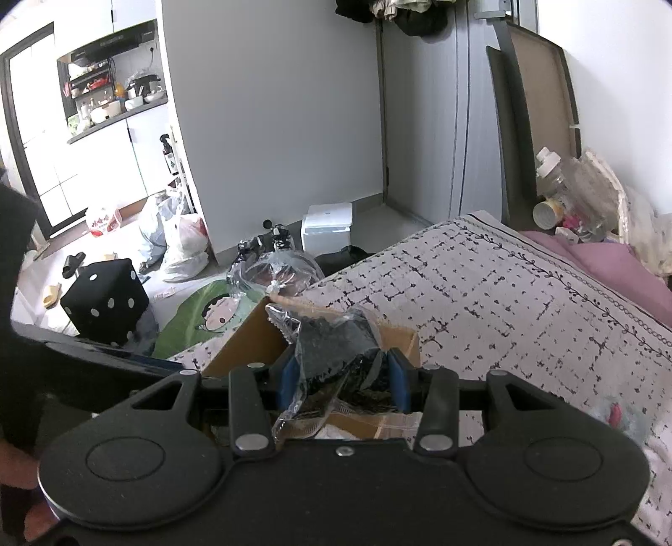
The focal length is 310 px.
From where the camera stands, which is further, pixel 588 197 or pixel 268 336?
pixel 588 197

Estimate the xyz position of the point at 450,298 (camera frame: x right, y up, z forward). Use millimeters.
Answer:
(142, -30, 404)

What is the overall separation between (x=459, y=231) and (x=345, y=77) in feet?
3.50

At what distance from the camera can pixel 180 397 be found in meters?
0.07

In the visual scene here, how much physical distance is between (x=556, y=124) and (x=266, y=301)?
0.84 m

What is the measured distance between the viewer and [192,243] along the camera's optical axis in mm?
1217

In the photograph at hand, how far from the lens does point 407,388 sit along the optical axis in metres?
0.10

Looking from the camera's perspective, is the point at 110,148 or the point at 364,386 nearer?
the point at 364,386

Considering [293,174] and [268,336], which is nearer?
[268,336]

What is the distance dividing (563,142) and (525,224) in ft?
1.12

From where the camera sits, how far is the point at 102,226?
1710 mm

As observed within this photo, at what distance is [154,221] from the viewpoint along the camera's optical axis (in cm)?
124.9

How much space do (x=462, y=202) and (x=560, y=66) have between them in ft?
2.35

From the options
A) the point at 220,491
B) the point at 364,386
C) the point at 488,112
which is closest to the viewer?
the point at 220,491

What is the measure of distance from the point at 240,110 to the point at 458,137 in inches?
33.78

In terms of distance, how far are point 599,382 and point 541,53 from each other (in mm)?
779

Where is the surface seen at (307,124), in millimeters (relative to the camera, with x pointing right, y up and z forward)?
(-160, 649, 1226)

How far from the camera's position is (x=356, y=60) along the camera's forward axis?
116.1 cm

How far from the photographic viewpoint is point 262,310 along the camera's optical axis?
0.979 ft

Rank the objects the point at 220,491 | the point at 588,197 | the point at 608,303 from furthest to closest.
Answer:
the point at 588,197 → the point at 608,303 → the point at 220,491

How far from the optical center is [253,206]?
1.29 meters

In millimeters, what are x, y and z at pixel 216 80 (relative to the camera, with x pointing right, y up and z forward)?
(-475, 726, 925)

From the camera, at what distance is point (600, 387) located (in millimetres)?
258
